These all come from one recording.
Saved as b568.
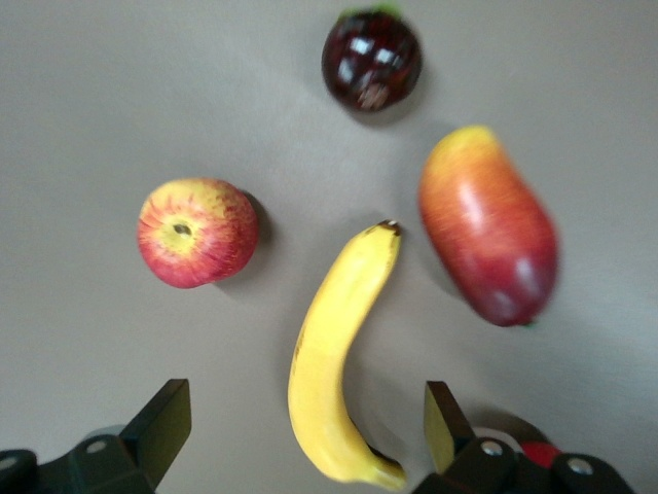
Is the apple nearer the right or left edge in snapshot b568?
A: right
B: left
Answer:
B
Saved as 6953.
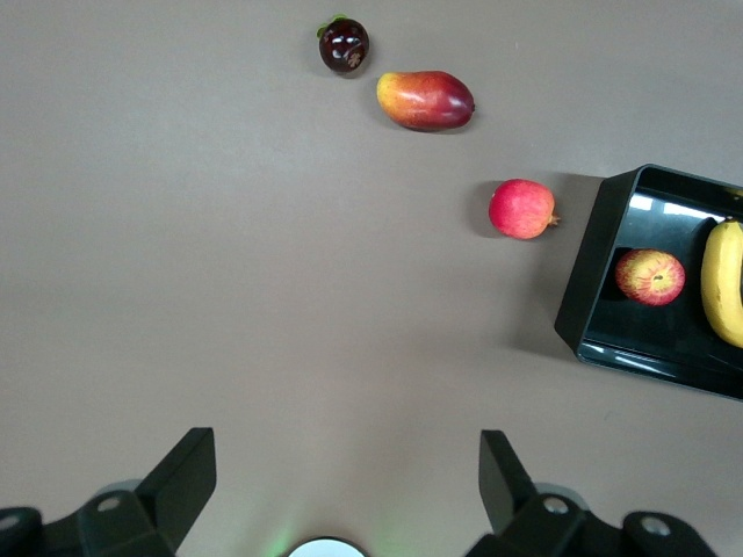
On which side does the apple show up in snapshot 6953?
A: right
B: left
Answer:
A
